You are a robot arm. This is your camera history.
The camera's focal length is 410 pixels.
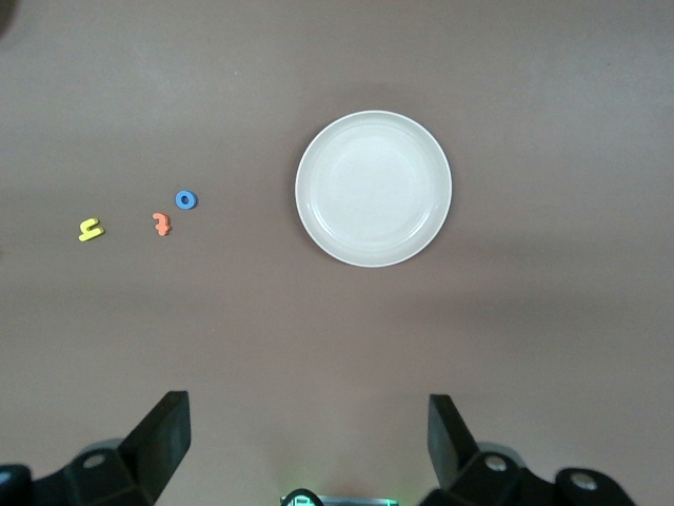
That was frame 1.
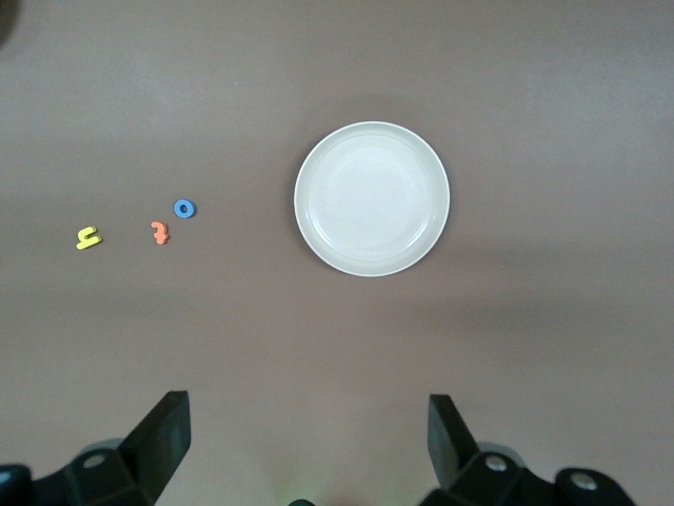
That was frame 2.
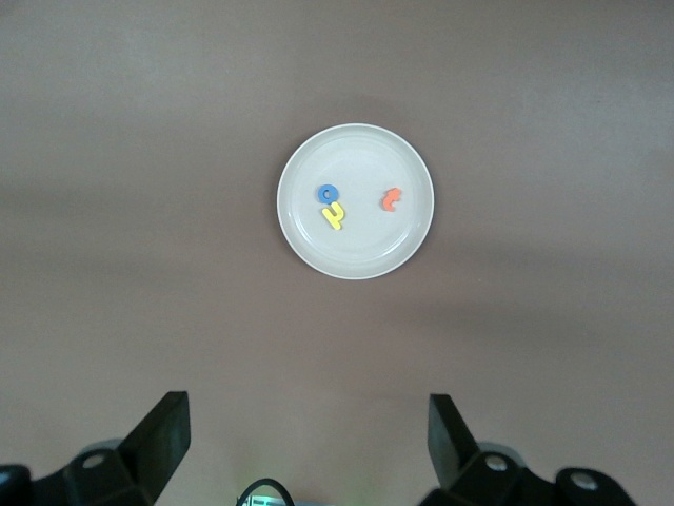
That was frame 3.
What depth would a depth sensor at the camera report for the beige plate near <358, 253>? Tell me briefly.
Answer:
Approximately 0.555 m.
